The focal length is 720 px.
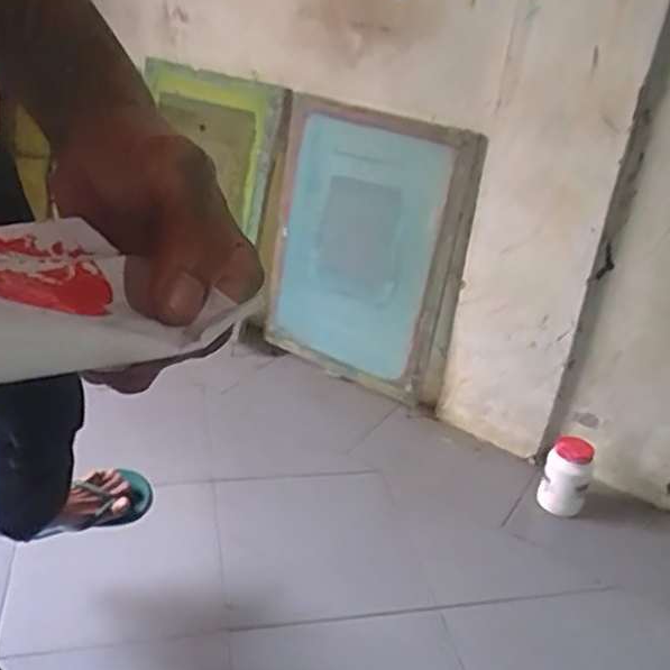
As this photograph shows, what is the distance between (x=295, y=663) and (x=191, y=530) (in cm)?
33.7

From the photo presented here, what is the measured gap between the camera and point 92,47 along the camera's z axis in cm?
30.9

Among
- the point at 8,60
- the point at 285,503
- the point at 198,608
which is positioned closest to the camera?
the point at 8,60

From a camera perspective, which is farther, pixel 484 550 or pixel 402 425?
pixel 402 425

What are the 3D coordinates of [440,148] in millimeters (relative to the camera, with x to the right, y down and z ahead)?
(238, -420, 1617)

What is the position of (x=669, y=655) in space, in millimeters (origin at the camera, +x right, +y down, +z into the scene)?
(629, 603, 1385)

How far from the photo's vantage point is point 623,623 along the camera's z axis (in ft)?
4.75

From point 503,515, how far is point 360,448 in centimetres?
40.5

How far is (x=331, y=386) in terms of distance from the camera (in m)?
2.04

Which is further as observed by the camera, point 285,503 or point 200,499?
point 285,503

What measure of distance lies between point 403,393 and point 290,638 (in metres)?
0.75

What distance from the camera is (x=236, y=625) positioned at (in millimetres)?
1394

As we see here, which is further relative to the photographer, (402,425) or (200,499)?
(402,425)

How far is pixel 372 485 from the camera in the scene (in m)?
1.85

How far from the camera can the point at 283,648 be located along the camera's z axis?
136.8 centimetres

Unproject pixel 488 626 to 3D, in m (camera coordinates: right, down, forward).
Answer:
(0.305, 0.580, 1.451)

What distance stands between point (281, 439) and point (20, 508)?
0.89 metres

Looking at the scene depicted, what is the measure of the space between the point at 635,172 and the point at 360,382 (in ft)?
2.88

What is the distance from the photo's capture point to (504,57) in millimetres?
1457

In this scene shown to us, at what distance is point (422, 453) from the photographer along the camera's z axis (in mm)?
1909

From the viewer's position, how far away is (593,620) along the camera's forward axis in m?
1.46

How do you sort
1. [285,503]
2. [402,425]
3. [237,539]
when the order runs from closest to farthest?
1. [237,539]
2. [285,503]
3. [402,425]

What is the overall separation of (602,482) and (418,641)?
66.6 centimetres
